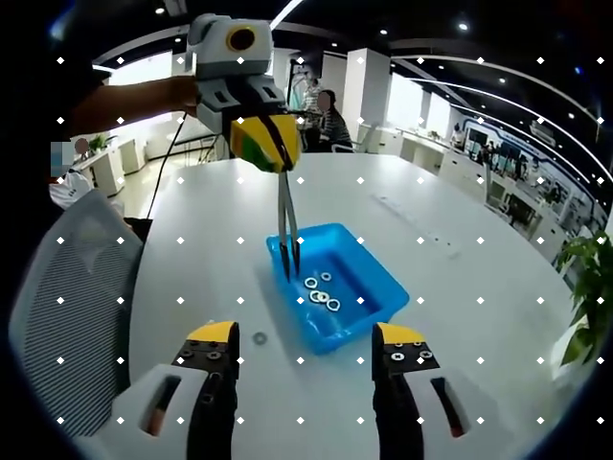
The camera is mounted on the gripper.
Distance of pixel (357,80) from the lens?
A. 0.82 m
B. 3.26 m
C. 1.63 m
B.
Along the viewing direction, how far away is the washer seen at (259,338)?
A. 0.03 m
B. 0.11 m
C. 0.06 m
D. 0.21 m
D.
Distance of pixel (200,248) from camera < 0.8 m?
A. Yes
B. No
A.
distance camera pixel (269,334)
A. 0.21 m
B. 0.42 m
A.
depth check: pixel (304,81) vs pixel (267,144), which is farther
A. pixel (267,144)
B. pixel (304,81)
B.
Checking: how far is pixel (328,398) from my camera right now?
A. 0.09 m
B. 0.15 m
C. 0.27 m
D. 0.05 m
B.
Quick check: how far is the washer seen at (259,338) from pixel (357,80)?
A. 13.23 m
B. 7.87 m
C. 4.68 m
C.
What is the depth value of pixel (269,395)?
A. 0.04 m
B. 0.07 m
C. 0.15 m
C.
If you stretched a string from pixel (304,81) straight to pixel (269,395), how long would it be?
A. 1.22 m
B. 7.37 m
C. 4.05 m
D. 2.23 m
D.
